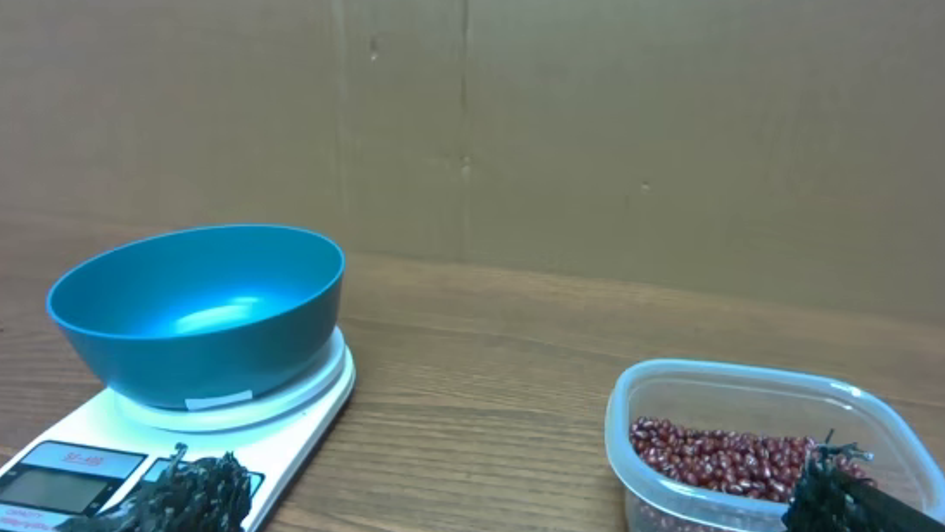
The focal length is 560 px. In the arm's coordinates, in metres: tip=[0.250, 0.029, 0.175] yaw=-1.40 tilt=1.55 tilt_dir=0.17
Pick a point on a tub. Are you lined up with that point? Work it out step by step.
Tub: pixel (771, 389)
Where the gripper would land if lowered vertically: below the image
Offset right in the image ≈ 0.155 m
Offset up in the image ≈ 0.206 m
Image right, in the arm's axes = (cos(yaw), sin(yaw)) = (cos(-1.40), sin(-1.40)) = (0.170, -0.985)
Image up, in the arm's axes = (-sin(yaw), cos(yaw)) = (0.985, 0.170)
Move = offset right * image right + offset up * image up = 0.155 * (0.170, -0.985) + 0.206 * (0.985, 0.170) = (0.229, -0.118) m
New position = tip + move = (0.250, 0.029) + (0.229, -0.118) = (0.479, -0.089) m
Length of the move = sqrt(0.229^2 + (-0.118)^2) = 0.258 m
Lined up (within 0.02 m)? 0.258 >= 0.02, so no
